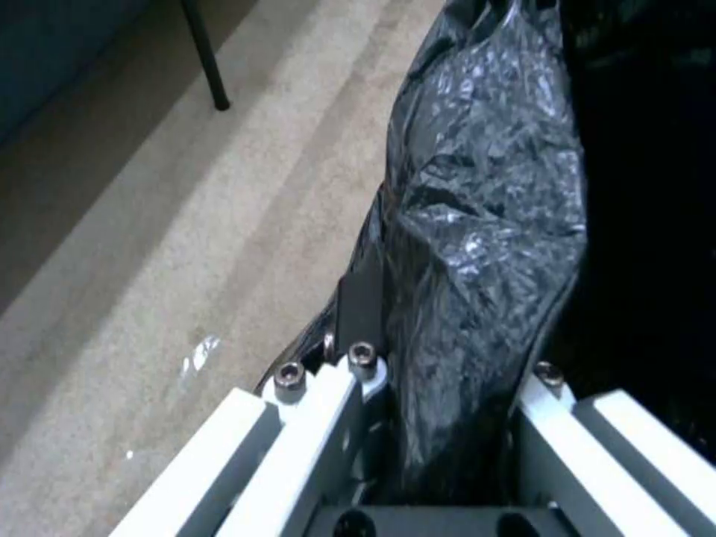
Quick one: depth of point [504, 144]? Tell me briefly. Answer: Somewhere near 92mm.
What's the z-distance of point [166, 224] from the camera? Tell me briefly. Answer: Around 566mm.
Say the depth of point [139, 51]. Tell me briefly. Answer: That's 790mm.
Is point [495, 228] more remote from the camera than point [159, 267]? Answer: no
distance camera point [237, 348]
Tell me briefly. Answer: That's 466mm.
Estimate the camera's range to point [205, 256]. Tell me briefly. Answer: Somewhere near 535mm.
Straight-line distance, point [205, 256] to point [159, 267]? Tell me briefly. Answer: I'd say 67mm.
